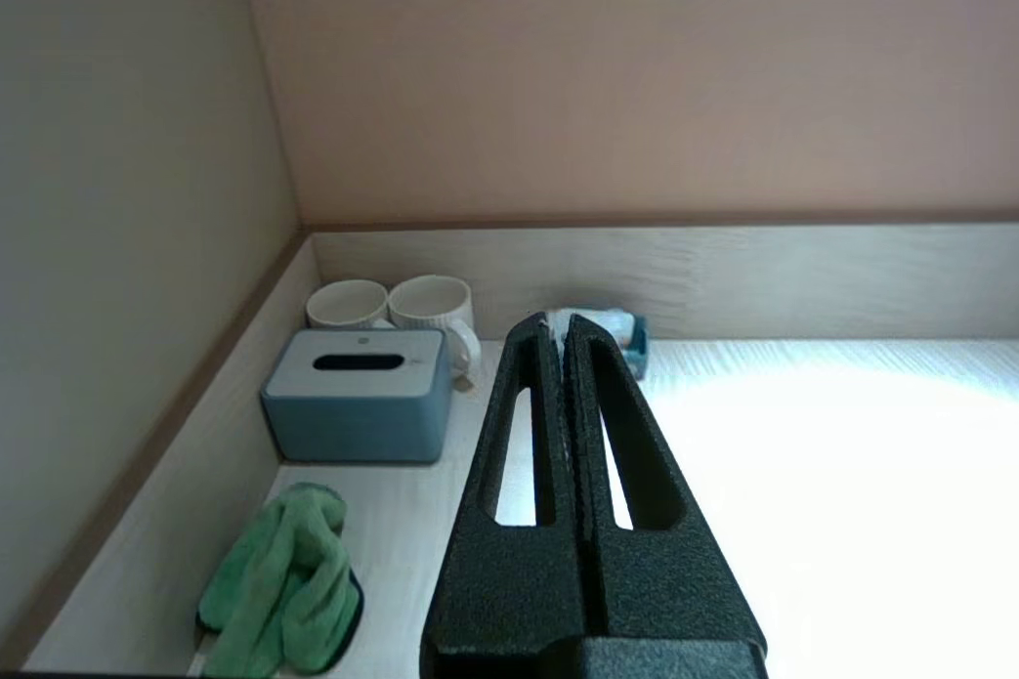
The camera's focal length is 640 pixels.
(1) I need to know which of the green fluffy cloth and the tissue box at (357, 389) is farther from the camera.
Solution: The tissue box
(2) Estimate the green fluffy cloth's real width, not how big it looks in the image.
Solution: 11 centimeters
